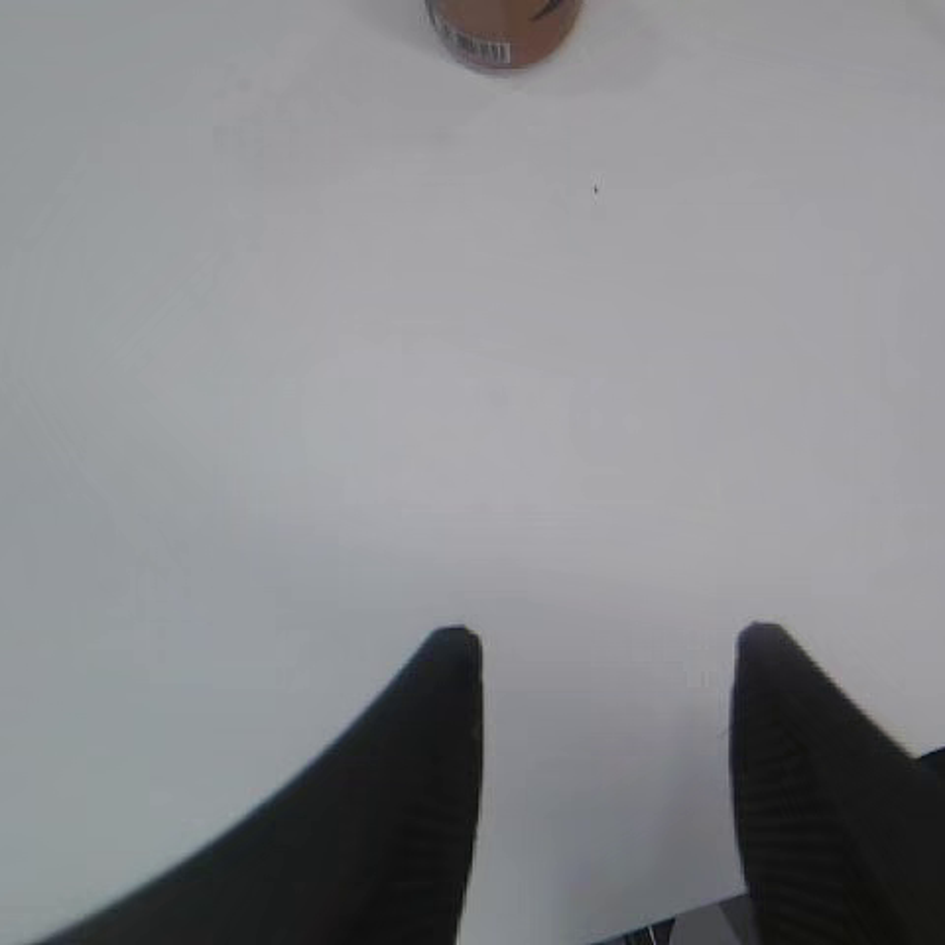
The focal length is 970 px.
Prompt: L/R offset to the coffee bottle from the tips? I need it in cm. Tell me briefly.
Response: From here, 4 centimetres to the left.

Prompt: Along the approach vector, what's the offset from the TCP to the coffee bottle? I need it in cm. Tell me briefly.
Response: 25 centimetres.

